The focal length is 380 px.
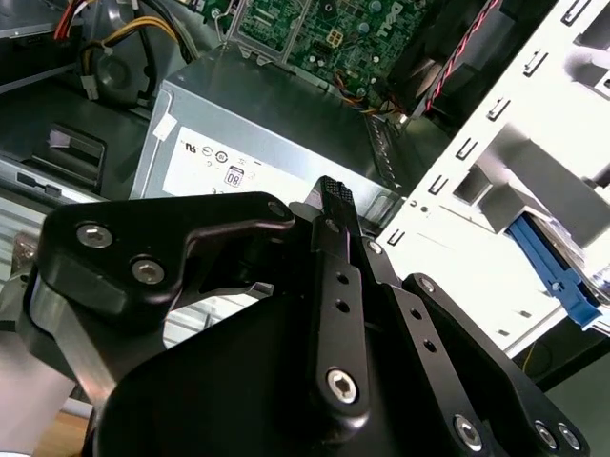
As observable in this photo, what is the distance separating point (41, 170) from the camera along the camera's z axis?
8.31 inches

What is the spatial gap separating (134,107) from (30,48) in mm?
94

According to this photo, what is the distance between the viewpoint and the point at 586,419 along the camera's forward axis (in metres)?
1.62

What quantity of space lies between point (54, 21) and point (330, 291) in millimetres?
311

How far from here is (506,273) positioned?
0.44 meters

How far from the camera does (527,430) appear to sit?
77 millimetres

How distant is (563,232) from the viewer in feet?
1.14

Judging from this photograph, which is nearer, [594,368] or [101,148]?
[101,148]

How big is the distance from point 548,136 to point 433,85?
0.23 meters

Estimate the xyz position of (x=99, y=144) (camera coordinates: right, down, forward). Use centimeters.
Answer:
(-11.3, -4.6, 20.7)

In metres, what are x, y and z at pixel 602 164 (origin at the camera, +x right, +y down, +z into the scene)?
(0.283, -0.059, 0.353)

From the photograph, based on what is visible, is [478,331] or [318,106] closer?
[478,331]

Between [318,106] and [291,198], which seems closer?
[291,198]

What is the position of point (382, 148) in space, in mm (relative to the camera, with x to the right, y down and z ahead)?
(56, -56, 269)

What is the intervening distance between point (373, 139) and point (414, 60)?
0.192 feet

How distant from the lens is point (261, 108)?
21.7 centimetres

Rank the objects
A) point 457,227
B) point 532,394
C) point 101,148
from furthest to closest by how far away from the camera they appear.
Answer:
point 457,227, point 101,148, point 532,394

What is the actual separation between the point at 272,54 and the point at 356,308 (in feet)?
0.83

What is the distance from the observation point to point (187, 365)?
6.4cm

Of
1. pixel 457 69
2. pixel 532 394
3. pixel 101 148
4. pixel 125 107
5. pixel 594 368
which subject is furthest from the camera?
pixel 594 368

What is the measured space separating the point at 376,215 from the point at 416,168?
1.75 inches

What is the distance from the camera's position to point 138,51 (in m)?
0.32

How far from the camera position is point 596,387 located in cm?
162.7
